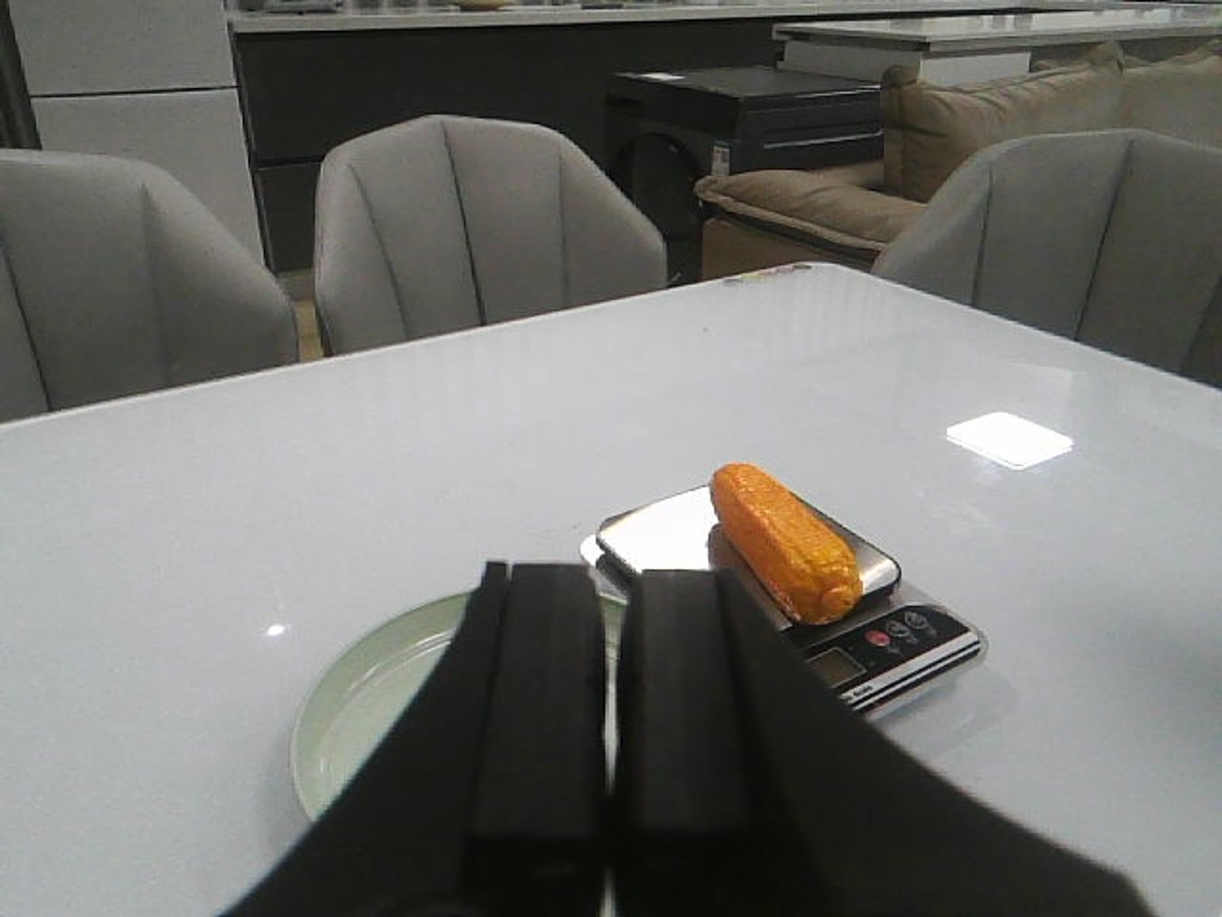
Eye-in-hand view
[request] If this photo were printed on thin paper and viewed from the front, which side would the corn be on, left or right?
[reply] right
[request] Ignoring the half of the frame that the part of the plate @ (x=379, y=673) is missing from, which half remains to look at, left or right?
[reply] left
